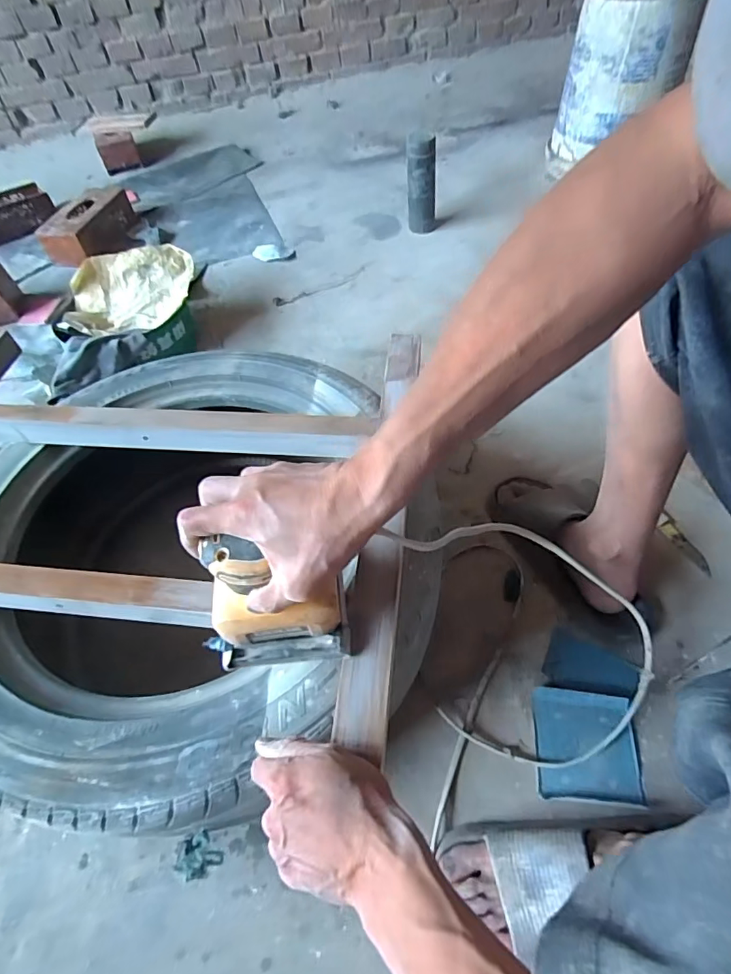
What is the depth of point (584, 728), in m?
0.58
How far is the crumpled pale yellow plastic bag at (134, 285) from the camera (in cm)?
105.5
